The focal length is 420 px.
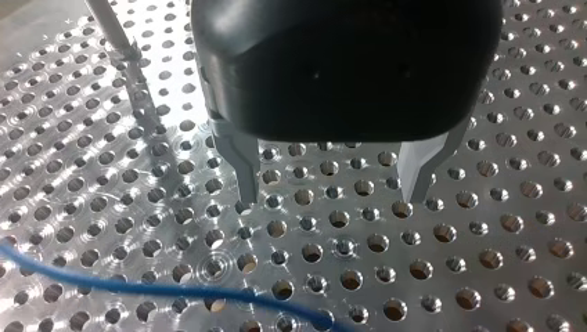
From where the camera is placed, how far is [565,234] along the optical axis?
0.570 feet

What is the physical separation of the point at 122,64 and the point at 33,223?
111mm

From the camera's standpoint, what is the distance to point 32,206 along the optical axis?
0.694 feet

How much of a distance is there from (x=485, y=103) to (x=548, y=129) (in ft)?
0.106

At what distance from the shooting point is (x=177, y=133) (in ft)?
0.747

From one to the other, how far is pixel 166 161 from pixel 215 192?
0.106 feet

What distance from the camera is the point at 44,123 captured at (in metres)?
0.243

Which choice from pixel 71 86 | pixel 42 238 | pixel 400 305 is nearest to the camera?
pixel 400 305

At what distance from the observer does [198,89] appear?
9.61 inches

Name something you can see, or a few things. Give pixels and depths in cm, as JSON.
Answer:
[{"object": "slim metal rod", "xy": [114, 32], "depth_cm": 25.5}]

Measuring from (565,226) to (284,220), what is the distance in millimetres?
118

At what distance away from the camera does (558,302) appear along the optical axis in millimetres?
160

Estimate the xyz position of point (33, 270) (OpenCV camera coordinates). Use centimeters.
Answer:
(-12.0, 4.2, 19.2)

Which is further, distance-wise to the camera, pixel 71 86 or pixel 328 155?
pixel 71 86

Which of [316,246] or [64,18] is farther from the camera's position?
[64,18]

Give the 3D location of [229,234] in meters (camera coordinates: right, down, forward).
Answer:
(-0.031, 0.025, 0.191)

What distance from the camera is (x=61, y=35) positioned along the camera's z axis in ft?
0.943

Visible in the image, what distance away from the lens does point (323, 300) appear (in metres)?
0.170
